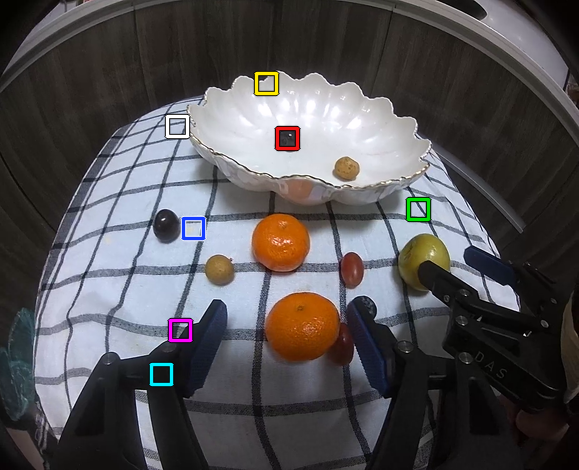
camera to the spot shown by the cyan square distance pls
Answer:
The estimated depth of the spot shown by the cyan square from the camera is 5.7 cm.
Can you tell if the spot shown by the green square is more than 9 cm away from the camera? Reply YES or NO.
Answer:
YES
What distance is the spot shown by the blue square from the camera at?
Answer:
Measured from the camera, the spot shown by the blue square is 19.1 cm away.
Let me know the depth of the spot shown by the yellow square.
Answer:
In camera coordinates, the spot shown by the yellow square has a depth of 27.6 cm.
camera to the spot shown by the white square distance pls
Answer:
The spot shown by the white square sits 28.8 cm from the camera.
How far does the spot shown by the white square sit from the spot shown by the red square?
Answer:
The vector from the spot shown by the red square to the spot shown by the white square has a length of 19.4 cm.
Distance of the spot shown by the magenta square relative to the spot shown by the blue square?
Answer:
From the spot shown by the blue square to the spot shown by the magenta square it is 9.3 cm.
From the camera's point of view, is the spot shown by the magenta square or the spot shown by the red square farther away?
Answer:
From the camera's viewpoint, the farther of the spot shown by the red square and the spot shown by the magenta square is the spot shown by the red square.
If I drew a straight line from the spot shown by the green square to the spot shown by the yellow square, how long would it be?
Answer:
The distance from the spot shown by the green square to the spot shown by the yellow square is 28.3 cm.
